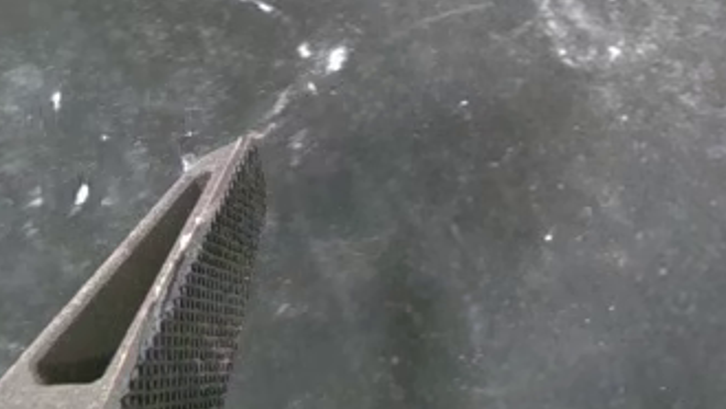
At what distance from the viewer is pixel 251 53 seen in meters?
0.21

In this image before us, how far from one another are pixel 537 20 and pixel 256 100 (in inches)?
3.74

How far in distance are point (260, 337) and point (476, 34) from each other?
0.373 feet

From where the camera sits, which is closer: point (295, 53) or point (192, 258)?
point (192, 258)

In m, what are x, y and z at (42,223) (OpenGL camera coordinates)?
(-0.082, -0.005, -0.198)

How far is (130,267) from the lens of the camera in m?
0.10

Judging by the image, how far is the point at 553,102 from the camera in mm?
223

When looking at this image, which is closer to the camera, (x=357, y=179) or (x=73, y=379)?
(x=73, y=379)

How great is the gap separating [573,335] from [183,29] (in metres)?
0.14

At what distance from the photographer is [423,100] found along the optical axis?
0.713 ft

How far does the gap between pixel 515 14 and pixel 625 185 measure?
0.07m

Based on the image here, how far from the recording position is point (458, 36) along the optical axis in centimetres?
22.4

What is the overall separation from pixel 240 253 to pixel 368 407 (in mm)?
89

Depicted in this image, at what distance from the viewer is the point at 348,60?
8.58 inches

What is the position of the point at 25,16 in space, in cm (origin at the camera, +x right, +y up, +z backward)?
(-9.2, 5.3, -21.0)

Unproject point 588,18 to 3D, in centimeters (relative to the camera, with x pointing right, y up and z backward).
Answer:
(7.7, 6.3, -23.1)

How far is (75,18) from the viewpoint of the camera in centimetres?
21.2

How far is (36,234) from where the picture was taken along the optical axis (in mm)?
197

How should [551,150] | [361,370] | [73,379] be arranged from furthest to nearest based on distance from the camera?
[551,150], [361,370], [73,379]

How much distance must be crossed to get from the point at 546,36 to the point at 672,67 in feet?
0.15

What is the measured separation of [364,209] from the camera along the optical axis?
208mm

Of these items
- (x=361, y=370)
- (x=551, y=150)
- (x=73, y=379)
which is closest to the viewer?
(x=73, y=379)

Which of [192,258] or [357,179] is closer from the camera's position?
[192,258]
